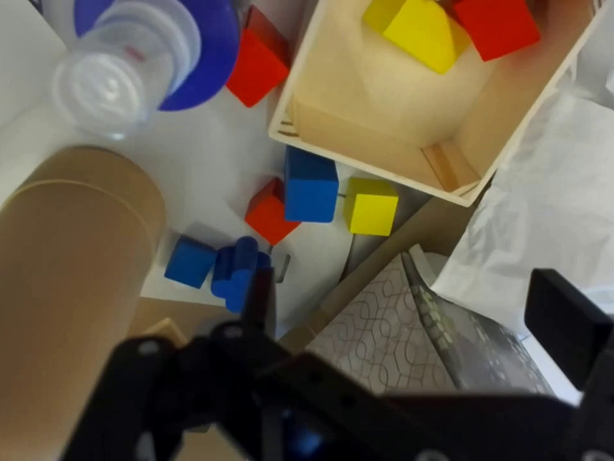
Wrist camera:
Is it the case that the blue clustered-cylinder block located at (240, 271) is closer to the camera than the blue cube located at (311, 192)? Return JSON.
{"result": false}
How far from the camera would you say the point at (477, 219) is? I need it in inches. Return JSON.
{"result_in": 10.8}
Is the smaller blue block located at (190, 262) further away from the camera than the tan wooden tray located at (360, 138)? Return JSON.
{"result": true}
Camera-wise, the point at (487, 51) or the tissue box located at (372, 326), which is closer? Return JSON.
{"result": "point at (487, 51)"}
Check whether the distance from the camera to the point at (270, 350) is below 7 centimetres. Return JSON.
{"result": false}
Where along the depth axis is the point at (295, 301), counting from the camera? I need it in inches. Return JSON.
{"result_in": 15.9}
